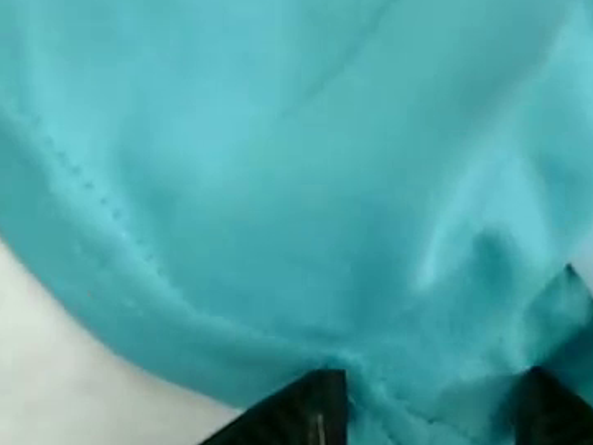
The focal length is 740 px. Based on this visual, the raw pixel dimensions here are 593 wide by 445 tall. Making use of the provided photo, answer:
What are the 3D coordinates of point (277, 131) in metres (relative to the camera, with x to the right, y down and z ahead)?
(-0.003, -0.015, 0.127)

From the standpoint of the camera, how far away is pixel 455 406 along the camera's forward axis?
0.13m

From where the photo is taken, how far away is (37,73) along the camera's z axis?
125mm

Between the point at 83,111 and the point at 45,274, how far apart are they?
0.03 meters

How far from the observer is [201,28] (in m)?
0.12

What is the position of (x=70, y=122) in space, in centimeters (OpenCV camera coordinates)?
(-3.6, -1.6, 12.7)

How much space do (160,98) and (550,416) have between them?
3.16 inches

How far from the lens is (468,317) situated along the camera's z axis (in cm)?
12.6

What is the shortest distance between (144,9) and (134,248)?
38mm

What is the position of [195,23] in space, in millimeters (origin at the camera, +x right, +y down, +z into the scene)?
(-16, -31, 125)

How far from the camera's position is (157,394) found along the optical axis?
0.415 ft

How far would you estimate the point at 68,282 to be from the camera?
0.13m

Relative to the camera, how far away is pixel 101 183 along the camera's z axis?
12.8 centimetres

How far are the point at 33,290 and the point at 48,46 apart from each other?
1.52 inches

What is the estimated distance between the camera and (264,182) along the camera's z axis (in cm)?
12.6

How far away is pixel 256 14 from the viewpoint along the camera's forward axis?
0.409 feet

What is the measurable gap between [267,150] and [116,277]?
0.03 metres
